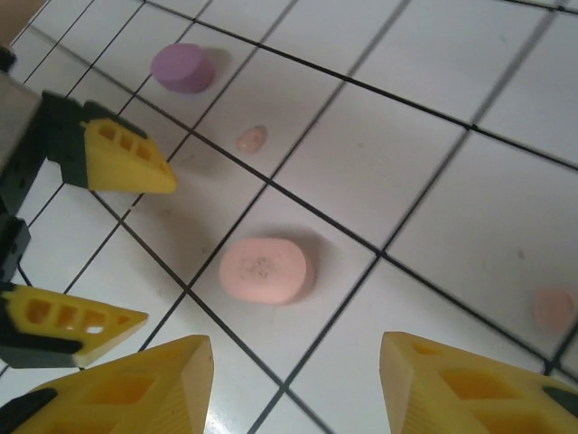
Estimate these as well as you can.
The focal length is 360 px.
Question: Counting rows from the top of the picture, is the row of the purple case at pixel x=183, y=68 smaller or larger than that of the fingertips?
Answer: smaller

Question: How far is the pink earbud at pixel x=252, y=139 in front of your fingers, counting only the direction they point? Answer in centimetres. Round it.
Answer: 21 cm

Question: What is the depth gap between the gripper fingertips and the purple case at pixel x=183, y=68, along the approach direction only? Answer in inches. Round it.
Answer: 11 in

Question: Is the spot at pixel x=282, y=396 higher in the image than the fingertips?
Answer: no

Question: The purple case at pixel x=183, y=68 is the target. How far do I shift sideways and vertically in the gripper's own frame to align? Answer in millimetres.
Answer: left: 96 mm; up: 53 mm

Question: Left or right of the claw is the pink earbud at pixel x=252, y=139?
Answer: left

